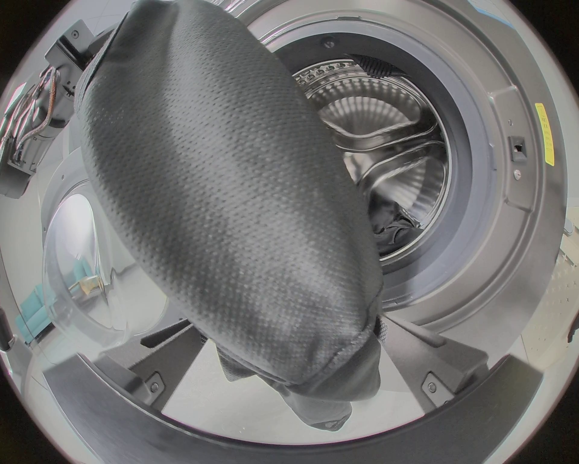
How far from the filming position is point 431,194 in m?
0.303

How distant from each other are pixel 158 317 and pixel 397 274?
39.0 cm

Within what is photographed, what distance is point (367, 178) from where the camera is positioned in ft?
1.145

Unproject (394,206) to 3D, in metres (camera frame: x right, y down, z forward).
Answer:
(0.292, -0.072, 0.385)

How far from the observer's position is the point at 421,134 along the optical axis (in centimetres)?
26.1

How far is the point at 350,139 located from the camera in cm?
33.4

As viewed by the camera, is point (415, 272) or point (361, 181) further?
point (361, 181)

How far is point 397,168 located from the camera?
1.042 ft

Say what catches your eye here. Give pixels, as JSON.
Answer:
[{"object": "cloth", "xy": [229, 199]}]

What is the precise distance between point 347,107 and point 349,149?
12.1 centimetres

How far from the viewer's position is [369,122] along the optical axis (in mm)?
309

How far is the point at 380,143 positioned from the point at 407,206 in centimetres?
17.8

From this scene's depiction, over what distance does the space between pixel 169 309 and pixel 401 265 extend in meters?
0.375

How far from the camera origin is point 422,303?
0.134 meters

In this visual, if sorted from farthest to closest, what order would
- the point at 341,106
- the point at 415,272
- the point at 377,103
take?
1. the point at 341,106
2. the point at 377,103
3. the point at 415,272

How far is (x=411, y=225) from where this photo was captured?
13.20 inches

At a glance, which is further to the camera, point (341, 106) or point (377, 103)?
point (341, 106)

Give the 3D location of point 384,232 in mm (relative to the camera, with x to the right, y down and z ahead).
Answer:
(260, -1, 389)
